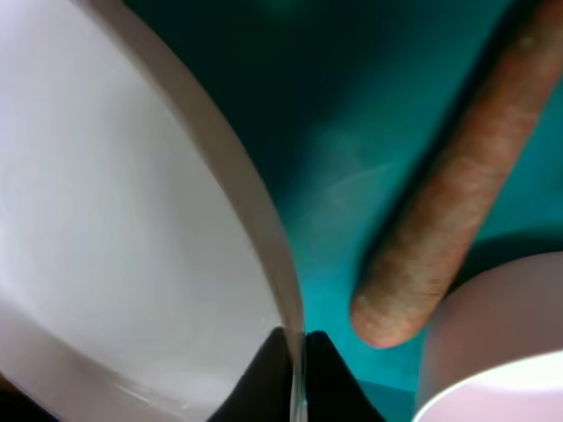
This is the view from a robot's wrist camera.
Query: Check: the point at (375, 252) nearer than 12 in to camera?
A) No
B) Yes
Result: B
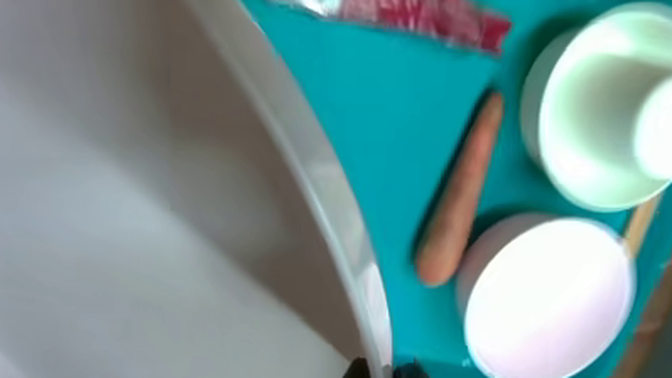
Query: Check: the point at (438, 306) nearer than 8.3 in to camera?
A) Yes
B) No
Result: B
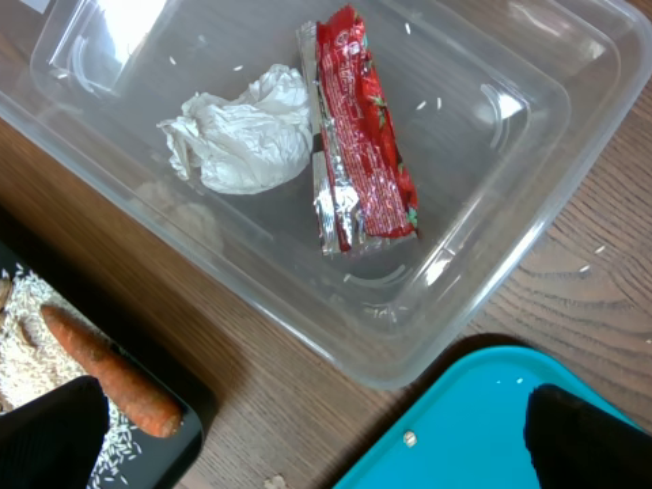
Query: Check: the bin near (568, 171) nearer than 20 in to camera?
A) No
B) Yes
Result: B
